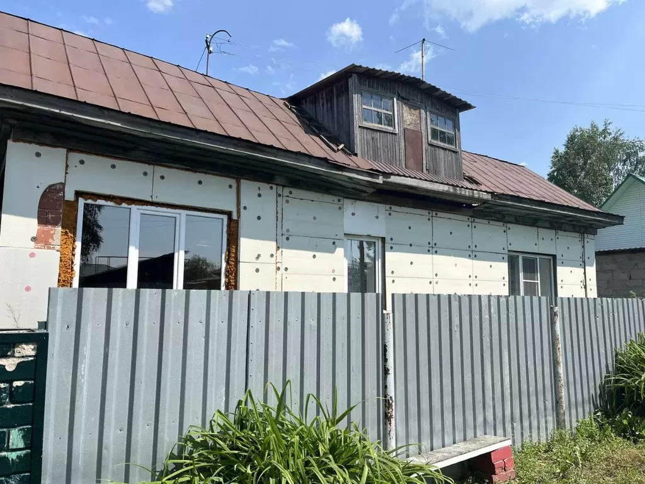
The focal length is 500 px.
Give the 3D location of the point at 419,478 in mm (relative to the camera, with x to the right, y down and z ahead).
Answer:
(760, 1853, 3914)

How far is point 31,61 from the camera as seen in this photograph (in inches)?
222

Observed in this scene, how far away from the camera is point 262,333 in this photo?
3.76 meters

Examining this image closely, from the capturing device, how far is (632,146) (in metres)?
36.2

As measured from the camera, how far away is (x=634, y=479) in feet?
15.4

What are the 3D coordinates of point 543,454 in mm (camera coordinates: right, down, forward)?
(2385, 2290, 5367)

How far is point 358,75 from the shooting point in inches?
336

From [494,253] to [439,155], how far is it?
2.20 metres

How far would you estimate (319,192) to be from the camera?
729 centimetres

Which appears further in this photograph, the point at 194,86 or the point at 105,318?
the point at 194,86

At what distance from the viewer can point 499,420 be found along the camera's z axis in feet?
17.5

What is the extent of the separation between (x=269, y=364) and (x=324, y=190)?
396 centimetres

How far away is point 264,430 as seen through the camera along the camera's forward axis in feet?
10.8

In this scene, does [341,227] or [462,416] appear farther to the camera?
[341,227]

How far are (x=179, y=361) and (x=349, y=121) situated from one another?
233 inches

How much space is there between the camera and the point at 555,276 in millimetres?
10930

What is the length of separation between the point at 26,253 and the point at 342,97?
5.55 meters

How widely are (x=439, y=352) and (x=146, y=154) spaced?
397 centimetres

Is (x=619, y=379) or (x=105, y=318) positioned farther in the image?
(x=619, y=379)

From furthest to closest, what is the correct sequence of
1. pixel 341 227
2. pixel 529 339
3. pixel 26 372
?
pixel 341 227 > pixel 529 339 > pixel 26 372

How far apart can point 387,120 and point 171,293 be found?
637 centimetres

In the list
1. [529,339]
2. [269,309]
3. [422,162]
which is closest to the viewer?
[269,309]

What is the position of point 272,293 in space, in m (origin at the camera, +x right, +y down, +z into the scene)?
(-0.38, 0.40, 3.82)
